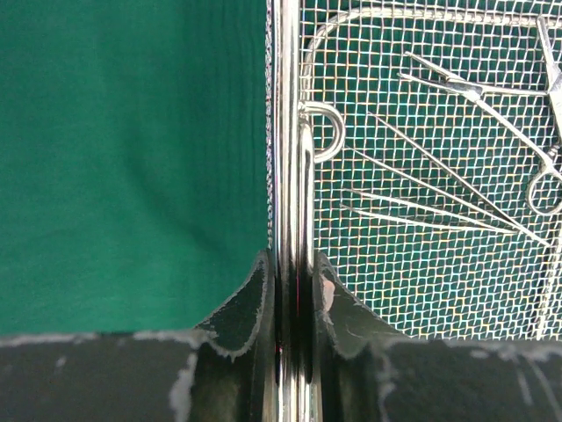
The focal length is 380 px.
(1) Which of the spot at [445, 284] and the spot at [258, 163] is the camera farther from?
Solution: the spot at [445, 284]
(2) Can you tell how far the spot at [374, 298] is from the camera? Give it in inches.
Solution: ~8.0 in
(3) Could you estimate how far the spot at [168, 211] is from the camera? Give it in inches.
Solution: ~6.8 in
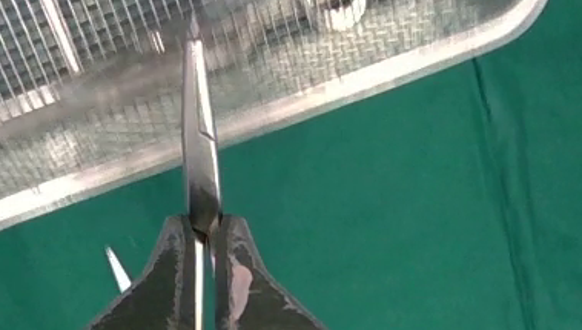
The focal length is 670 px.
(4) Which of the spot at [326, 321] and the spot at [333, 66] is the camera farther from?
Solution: the spot at [326, 321]
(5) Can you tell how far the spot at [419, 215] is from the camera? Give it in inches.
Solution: ~13.1 in
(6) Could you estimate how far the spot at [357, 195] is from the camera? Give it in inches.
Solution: ~12.6 in
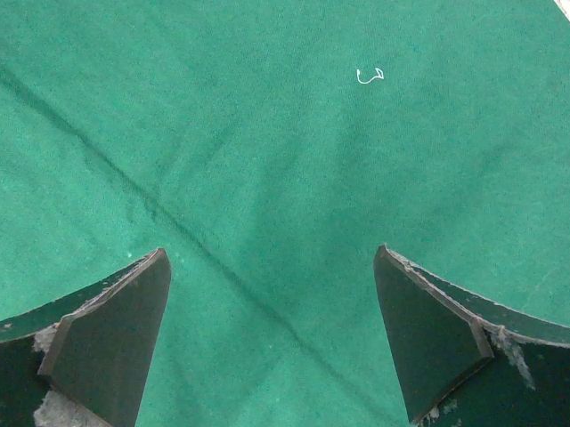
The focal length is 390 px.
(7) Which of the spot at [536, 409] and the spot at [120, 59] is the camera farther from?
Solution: the spot at [120, 59]
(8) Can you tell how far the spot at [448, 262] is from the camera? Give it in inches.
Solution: ~10.6 in
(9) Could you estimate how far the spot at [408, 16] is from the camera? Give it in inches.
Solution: ~10.1 in
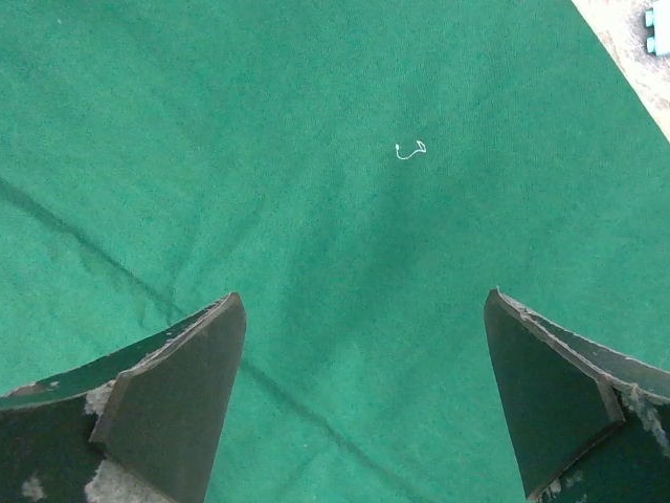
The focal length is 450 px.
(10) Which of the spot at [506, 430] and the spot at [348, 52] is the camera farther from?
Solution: the spot at [506, 430]
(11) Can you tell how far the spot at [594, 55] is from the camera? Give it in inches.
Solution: ~10.9 in
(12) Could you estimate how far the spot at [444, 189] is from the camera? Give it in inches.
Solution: ~10.6 in
